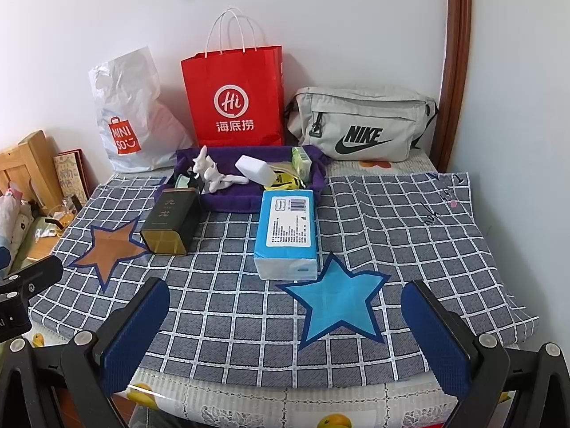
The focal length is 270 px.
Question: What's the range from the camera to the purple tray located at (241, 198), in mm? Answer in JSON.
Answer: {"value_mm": 514}

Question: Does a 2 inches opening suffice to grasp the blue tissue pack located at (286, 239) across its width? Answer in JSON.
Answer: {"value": false}

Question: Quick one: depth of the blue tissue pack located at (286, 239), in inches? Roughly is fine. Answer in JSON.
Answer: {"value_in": 16}

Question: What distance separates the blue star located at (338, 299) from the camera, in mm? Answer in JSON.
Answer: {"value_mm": 370}

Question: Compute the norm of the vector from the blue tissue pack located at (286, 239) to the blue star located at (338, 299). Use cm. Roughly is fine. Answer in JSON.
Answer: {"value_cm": 12}

